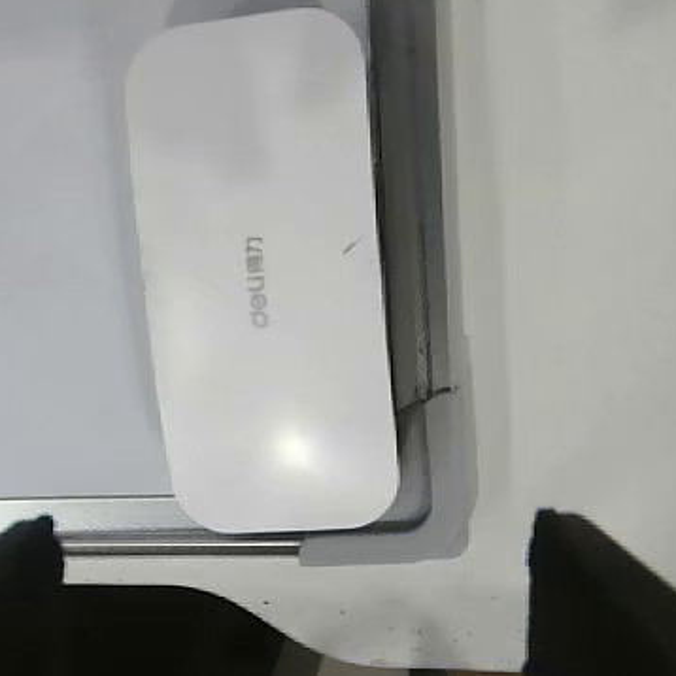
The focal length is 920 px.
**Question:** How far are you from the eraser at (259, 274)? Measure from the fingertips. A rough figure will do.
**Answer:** 5 inches.

